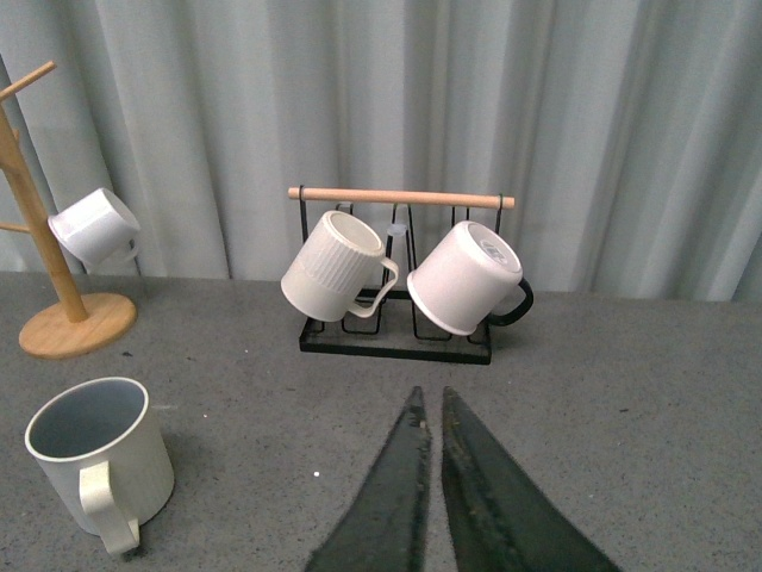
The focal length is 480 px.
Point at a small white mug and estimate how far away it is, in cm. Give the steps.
Position in the image: (99, 225)
Edge pixels: (64, 246), (128, 207)
Span in pixels = sqrt((128 - 64)^2 + (246 - 207)^2) = 75 px
Physical span ≈ 8.3 cm
Distance = focal length * physical span / span in pixels = 480 * 8.3 / 75 = 53.1 cm
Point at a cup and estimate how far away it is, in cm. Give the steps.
Position in the image: (93, 437)
Edge pixels: (68, 391), (151, 516)
Span in pixels = sqrt((151 - 68)^2 + (516 - 391)^2) = 150 px
Physical span ≈ 11.6 cm
Distance = focal length * physical span / span in pixels = 480 * 11.6 / 150 = 37.1 cm
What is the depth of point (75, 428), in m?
0.359
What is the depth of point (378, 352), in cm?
55.3
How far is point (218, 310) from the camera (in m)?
0.641
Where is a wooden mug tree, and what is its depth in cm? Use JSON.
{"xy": [86, 322], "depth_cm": 59.9}
